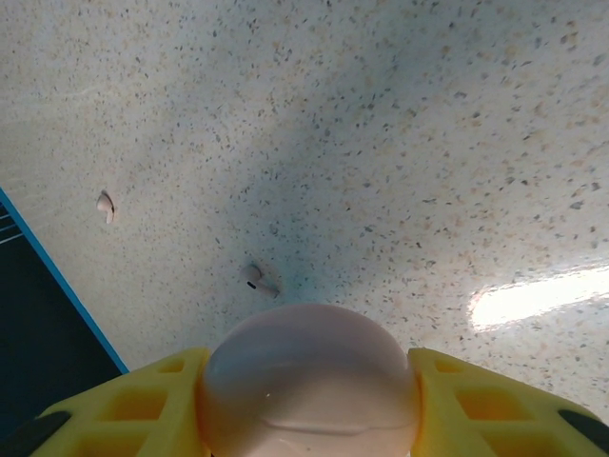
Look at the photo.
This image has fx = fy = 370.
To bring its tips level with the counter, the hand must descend 120 millimetres.
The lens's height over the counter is 173 millimetres.
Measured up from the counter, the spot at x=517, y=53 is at 0 millimetres.
